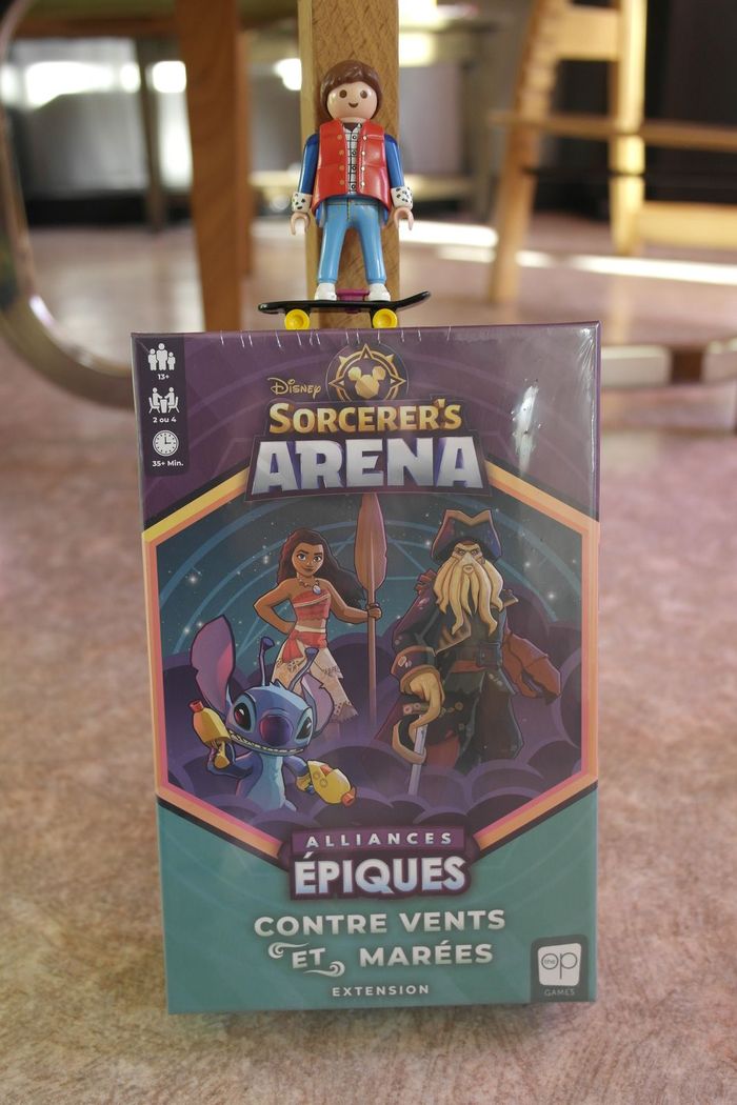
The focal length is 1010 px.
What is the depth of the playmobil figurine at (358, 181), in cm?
32.0
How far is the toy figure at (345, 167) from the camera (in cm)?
32.0
